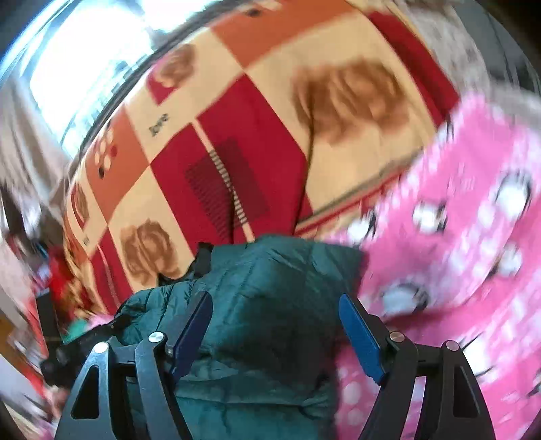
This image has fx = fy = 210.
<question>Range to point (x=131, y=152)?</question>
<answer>Roughly 0.359 m.</answer>
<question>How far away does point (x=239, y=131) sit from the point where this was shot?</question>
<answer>0.307 m from the camera.</answer>
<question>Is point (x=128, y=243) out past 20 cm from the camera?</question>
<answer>Yep.</answer>
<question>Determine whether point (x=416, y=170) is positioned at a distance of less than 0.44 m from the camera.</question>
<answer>Yep.</answer>
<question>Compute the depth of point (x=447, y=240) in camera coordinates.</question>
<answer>I'd say 0.173 m.</answer>
